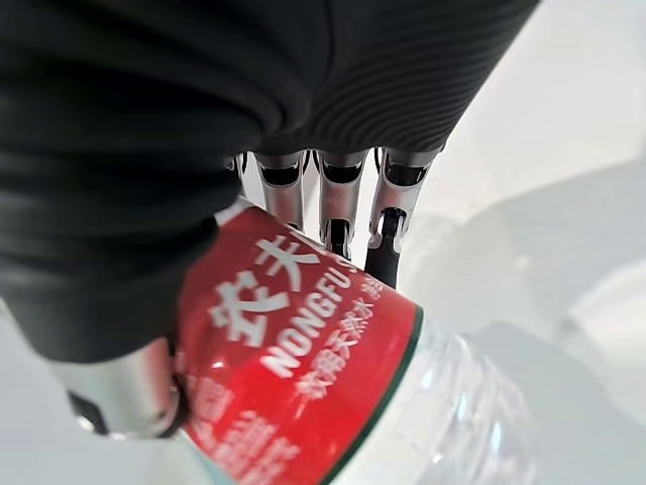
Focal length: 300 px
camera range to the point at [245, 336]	0.074 metres
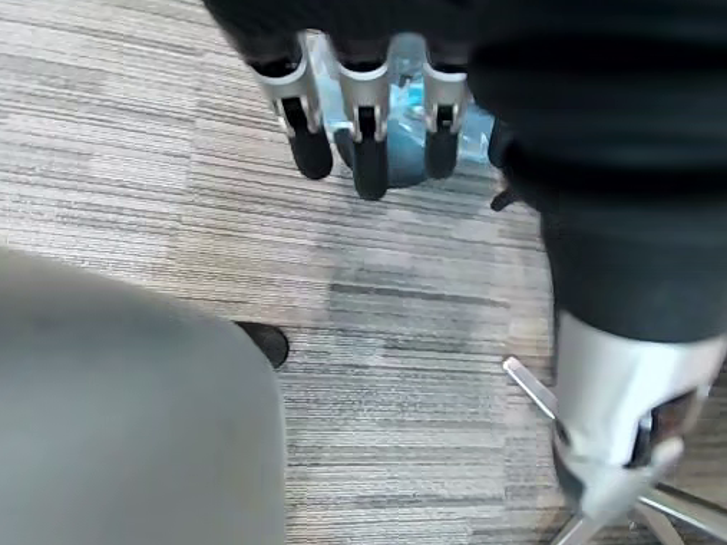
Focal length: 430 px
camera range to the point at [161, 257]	0.561 metres
